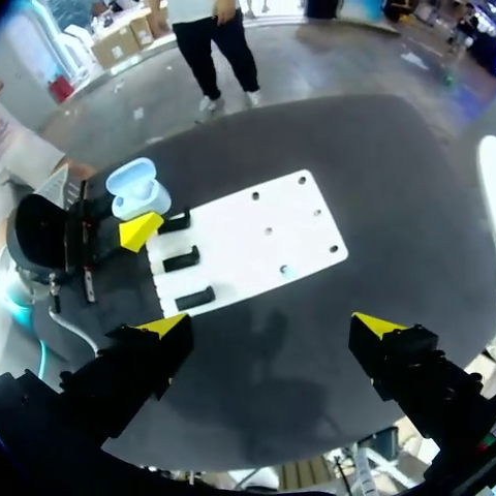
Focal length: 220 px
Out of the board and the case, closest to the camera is the case.
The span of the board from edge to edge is 15.8 cm.
